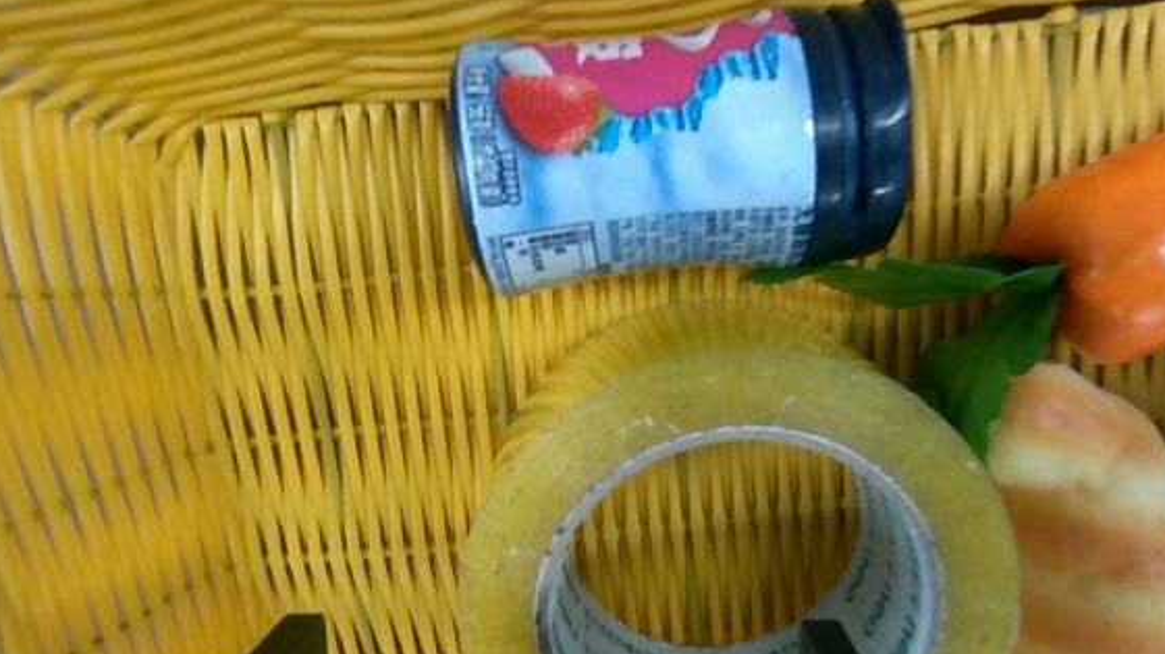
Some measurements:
1. Would a leftward swipe starting at the striped croissant toy, as seen by the camera, head toward the small strawberry-label bottle at pixel column 671, row 146?
yes
2. Suppose a light puff of air blows the tape slightly toward the camera's right. Do the tape and the striped croissant toy end up closer together or further apart?
closer together
